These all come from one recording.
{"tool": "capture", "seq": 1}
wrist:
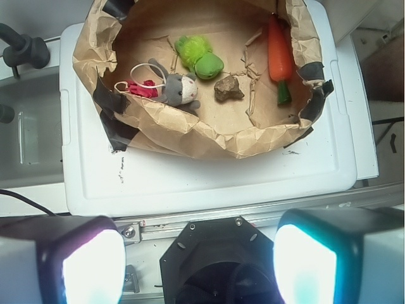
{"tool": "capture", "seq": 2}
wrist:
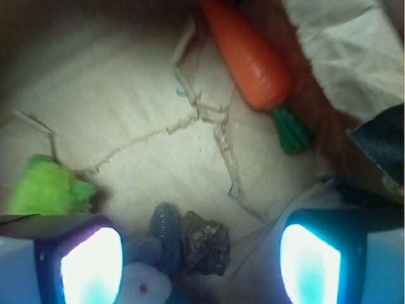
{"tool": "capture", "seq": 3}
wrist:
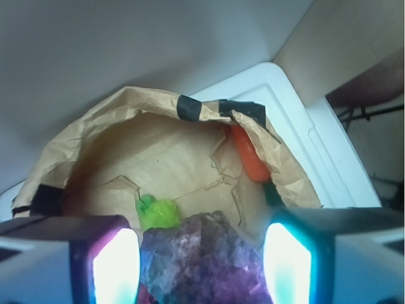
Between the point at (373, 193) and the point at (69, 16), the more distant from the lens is the point at (373, 193).
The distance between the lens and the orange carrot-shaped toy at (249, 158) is 24 cm.
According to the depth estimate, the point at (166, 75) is 19 cm from the camera.
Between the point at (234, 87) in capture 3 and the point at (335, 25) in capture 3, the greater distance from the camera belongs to the point at (234, 87) in capture 3.
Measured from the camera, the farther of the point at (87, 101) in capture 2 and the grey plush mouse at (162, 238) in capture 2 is the point at (87, 101) in capture 2.
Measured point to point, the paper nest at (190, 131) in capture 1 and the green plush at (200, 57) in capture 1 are 15 cm apart.
